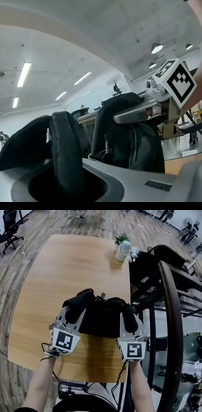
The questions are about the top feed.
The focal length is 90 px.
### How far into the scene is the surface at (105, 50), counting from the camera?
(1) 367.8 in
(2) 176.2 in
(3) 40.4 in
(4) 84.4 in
(4) 84.4 in

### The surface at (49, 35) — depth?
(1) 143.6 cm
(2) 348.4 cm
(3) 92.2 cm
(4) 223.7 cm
(4) 223.7 cm

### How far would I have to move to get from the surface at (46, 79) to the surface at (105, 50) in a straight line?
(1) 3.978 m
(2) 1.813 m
(1) 3.978 m

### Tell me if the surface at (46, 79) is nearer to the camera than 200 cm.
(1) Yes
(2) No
(2) No

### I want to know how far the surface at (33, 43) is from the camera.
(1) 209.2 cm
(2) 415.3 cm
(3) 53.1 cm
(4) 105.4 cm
(1) 209.2 cm

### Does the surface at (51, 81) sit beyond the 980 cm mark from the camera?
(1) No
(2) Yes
(1) No

